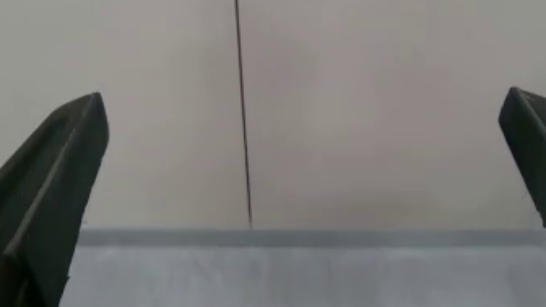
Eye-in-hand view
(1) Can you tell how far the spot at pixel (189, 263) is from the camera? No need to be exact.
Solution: 92 cm
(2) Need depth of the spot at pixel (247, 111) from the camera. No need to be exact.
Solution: 64 cm
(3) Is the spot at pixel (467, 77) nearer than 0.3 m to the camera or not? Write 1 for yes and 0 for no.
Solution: 0
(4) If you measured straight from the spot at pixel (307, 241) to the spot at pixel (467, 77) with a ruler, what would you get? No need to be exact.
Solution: 41 cm
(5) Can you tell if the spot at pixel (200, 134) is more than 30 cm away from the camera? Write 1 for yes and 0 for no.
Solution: 1
